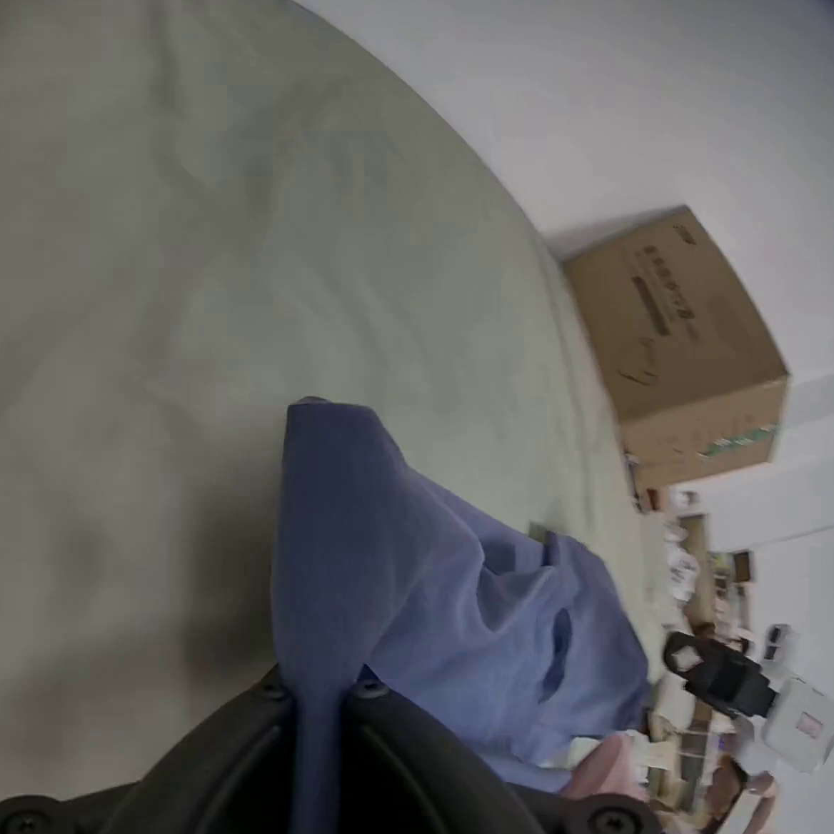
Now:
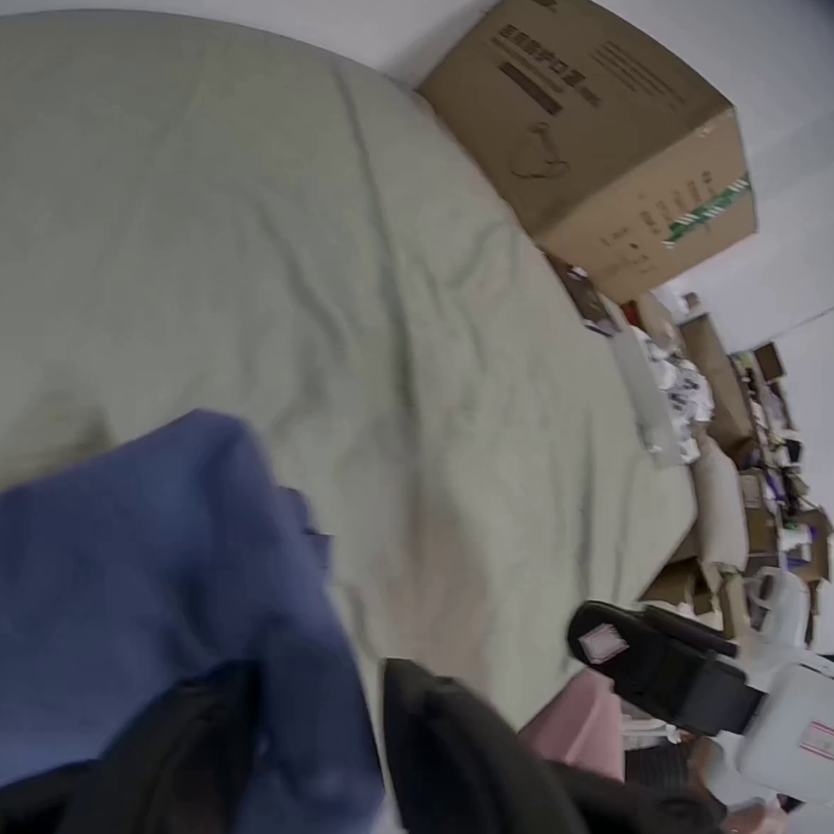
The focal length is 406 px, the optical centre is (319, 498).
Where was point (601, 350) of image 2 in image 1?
[635, 522]
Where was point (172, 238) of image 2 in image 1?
[516, 365]
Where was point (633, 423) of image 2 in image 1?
[643, 584]
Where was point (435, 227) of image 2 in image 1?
[585, 407]
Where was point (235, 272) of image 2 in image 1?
[537, 406]
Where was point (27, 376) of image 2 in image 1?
[483, 416]
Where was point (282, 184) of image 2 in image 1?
[540, 349]
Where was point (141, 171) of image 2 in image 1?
[494, 298]
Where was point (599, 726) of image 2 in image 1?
[621, 767]
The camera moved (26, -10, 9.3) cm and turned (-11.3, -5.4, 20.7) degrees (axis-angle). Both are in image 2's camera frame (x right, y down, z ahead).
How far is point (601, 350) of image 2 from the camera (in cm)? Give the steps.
In image 1: (635, 522)
Lens distortion: too large to triangulate
Depth by eye ~ 56.8 cm
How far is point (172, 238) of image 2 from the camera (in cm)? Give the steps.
In image 1: (516, 365)
Lens distortion: too large to triangulate
Depth by eye ~ 22.3 cm
